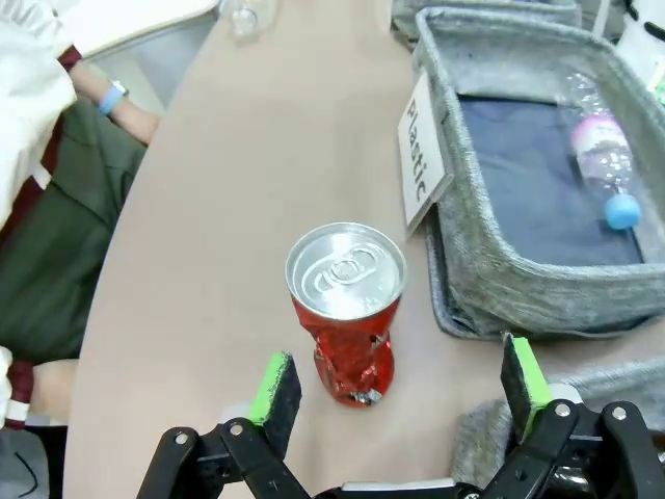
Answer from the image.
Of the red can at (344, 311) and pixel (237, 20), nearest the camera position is the red can at (344, 311).
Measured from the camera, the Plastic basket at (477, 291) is 8.2 inches away.
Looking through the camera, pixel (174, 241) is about 13.1 inches away.
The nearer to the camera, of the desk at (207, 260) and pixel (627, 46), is the desk at (207, 260).
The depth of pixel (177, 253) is 12.8 inches.
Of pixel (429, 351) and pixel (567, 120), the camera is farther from pixel (567, 120).
